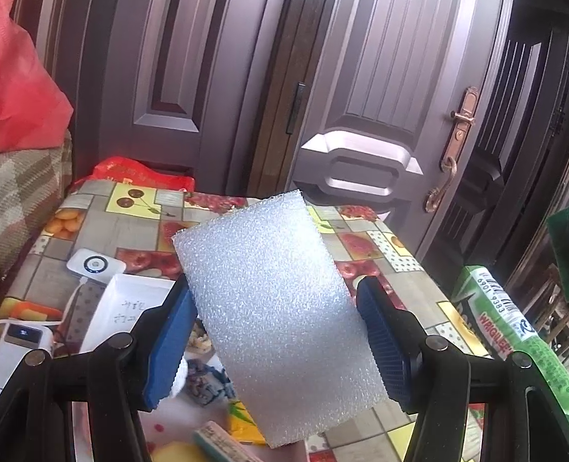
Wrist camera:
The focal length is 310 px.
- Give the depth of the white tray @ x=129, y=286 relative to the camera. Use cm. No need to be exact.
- Approximately 41 cm.
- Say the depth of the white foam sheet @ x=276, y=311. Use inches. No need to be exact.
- I'd estimate 4 in.
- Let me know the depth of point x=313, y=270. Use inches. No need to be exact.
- Estimated at 4 in.
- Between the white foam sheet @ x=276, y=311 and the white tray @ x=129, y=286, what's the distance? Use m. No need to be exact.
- Estimated: 0.39 m.
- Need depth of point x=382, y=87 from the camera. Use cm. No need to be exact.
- I'd estimate 92 cm.
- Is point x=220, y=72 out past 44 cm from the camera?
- yes
